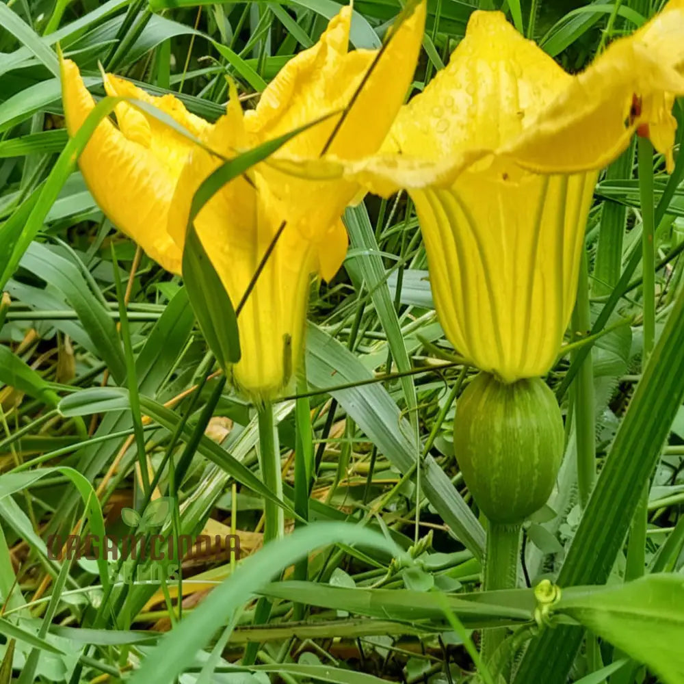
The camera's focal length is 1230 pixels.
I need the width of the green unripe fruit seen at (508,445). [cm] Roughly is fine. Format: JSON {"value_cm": 3}
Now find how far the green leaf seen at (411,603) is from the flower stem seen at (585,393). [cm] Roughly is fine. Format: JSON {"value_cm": 12}
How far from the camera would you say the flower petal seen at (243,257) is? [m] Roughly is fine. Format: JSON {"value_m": 0.37}
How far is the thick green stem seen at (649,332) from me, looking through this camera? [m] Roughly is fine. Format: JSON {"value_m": 0.37}
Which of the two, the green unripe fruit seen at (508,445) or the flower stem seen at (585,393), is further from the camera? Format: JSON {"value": "flower stem"}
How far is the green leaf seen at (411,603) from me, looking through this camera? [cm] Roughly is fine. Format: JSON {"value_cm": 35}
